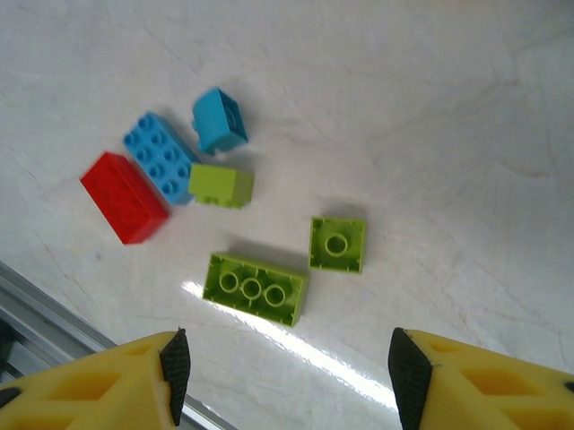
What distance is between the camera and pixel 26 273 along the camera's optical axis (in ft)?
0.994

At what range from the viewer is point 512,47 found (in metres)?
0.202

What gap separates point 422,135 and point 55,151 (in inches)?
11.46

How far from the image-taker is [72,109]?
29.2 centimetres

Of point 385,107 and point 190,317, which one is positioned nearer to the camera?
point 385,107

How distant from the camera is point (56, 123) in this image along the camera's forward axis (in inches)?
11.68

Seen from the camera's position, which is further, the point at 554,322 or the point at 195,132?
the point at 195,132

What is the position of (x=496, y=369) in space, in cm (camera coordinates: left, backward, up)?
(-4.2, -6.9, -3.0)

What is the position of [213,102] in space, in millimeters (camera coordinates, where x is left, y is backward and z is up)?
(44, -222, 72)

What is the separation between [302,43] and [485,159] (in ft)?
0.454

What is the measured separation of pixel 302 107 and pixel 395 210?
3.59 inches

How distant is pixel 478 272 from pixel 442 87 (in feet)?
0.371

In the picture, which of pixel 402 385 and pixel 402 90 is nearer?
pixel 402 385

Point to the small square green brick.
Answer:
[337,244]

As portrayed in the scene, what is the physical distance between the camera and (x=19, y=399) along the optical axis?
0.060 meters

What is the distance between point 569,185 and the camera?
193 mm

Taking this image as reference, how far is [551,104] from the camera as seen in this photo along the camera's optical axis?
0.643 feet

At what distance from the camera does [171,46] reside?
0.266 meters
